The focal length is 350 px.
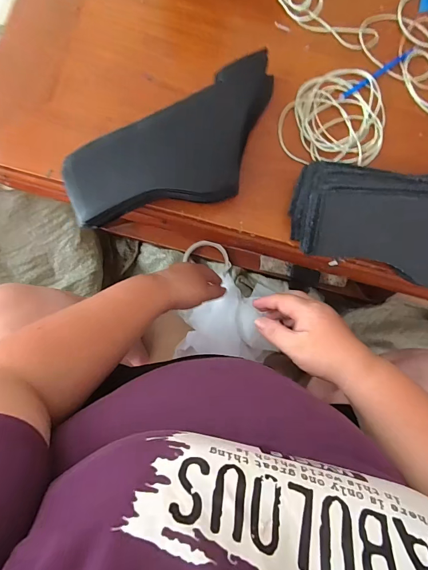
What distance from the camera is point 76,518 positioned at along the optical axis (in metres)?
0.171

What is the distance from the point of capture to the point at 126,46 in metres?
0.379

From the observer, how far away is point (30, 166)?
37.8cm

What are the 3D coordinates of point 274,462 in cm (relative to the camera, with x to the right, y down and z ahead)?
(3.7, 10.6, 21.3)

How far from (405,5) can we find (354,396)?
1.425ft

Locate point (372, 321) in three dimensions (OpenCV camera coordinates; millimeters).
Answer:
(306, 69, 659)

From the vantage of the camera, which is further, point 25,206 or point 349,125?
point 25,206

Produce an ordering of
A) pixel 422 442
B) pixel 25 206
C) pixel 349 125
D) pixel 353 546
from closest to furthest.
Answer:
pixel 353 546 → pixel 422 442 → pixel 349 125 → pixel 25 206

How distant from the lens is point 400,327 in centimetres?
64.3

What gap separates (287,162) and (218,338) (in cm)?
35.0

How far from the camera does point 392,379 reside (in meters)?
0.314

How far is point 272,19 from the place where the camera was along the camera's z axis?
0.375m

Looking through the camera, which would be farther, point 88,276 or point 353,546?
point 88,276

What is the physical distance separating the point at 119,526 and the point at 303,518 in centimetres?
9.6

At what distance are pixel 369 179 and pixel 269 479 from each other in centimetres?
27.7

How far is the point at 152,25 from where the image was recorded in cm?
38.1

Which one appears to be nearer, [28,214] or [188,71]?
[188,71]

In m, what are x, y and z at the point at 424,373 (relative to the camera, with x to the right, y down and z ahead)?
(0.235, 0.098, 0.382)

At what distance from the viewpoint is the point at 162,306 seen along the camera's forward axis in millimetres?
408

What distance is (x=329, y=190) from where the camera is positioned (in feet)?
1.046

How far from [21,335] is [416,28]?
0.512 meters

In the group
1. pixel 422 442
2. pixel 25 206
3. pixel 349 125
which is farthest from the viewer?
pixel 25 206

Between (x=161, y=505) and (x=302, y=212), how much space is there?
0.861 feet
